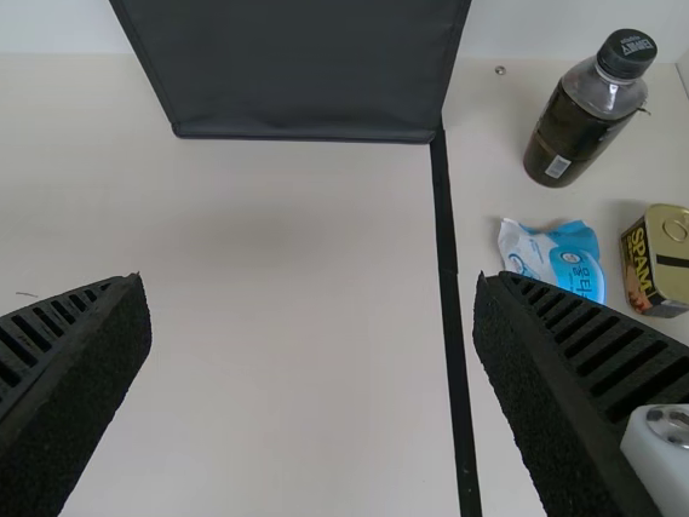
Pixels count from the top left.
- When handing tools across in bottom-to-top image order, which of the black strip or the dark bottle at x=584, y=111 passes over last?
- the dark bottle
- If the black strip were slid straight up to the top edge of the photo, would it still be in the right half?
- yes
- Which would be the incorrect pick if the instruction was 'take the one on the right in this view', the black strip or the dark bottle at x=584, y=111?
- the black strip
